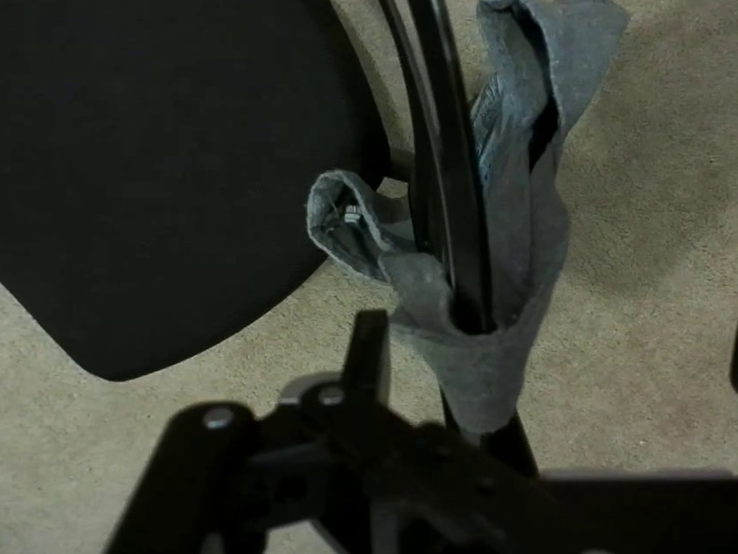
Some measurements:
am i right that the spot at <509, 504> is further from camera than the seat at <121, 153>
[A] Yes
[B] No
B
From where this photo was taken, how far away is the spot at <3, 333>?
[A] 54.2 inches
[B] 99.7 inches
A
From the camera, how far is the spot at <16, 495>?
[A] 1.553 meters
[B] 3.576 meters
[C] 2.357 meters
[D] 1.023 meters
A
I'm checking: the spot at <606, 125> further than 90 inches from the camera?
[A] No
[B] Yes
A
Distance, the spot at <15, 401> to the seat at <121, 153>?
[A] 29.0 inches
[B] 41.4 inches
B
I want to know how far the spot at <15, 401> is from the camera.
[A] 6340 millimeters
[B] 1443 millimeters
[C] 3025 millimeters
B
